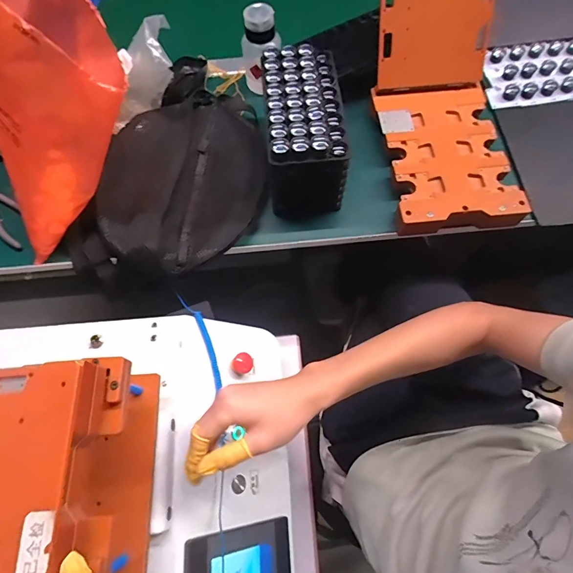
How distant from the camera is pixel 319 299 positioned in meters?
1.080

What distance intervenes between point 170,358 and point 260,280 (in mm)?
685

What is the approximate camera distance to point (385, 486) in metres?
0.489

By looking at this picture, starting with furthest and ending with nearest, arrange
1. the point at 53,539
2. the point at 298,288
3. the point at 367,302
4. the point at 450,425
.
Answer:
the point at 298,288 > the point at 367,302 > the point at 450,425 > the point at 53,539

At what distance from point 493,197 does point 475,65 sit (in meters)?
0.224

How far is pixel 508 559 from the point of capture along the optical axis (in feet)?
1.021

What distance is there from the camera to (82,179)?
45.1 centimetres

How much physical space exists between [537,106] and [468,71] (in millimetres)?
151

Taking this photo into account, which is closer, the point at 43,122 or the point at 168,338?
the point at 43,122

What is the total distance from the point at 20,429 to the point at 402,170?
1.681ft

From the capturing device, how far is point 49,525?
248 mm

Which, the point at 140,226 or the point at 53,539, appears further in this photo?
the point at 140,226

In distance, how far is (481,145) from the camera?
1.778ft

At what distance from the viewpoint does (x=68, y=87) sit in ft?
1.224

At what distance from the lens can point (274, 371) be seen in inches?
23.05

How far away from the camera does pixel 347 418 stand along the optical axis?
22.53 inches

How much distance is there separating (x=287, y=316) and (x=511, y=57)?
0.817m

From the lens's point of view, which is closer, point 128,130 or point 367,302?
point 128,130

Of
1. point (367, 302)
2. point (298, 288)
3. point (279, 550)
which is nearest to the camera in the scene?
point (279, 550)

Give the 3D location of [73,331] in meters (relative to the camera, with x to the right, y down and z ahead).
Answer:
(-0.280, 0.059, 0.486)

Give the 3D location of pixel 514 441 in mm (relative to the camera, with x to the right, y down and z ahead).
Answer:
(298, 202, 484)

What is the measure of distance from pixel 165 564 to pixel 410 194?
0.530 metres

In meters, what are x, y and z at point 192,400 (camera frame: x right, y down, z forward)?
(-0.118, 0.142, 0.463)
